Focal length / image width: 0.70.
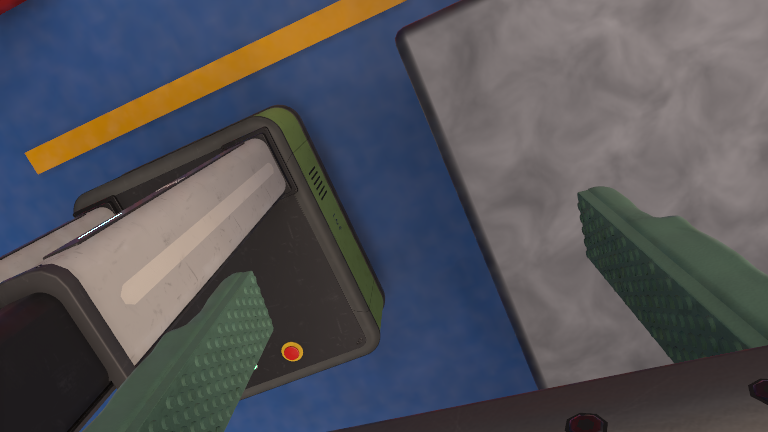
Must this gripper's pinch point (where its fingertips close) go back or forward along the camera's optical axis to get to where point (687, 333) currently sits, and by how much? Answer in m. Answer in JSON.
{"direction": "back", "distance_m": 0.076}

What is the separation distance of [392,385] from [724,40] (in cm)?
125.6

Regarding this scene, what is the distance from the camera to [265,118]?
1052mm

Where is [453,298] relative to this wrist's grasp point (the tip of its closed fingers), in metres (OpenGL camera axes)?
(0.172, -0.201, -1.244)

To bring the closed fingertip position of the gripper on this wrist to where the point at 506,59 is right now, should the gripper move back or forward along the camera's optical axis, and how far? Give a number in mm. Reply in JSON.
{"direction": "forward", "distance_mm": 292}

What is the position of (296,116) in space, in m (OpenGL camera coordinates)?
(-0.195, 0.222, -1.211)

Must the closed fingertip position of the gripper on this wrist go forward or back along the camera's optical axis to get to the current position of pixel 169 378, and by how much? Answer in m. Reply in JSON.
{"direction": "back", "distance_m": 0.057}

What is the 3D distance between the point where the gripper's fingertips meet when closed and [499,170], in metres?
0.342

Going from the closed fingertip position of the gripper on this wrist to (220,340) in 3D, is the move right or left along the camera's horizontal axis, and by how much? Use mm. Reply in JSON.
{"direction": "left", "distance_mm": 57}

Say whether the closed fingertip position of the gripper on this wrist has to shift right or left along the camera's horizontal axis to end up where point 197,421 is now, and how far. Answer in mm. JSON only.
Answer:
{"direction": "left", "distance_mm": 56}

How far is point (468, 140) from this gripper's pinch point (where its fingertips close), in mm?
334

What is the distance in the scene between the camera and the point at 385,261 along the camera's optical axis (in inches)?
55.34

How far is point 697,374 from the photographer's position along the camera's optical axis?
0.066 metres

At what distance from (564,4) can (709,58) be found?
135 mm

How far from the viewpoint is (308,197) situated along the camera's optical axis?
42.73 inches

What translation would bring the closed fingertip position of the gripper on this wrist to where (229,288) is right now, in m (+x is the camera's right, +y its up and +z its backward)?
(-0.061, -0.007, 0.010)

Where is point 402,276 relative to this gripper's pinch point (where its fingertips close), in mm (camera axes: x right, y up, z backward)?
(37, -141, -1232)

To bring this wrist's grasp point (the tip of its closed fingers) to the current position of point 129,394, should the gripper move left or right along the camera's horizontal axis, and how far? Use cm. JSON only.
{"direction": "left", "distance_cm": 6.9}

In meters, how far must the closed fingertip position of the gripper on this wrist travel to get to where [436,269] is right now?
1.233

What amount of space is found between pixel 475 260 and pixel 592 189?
1.240 m
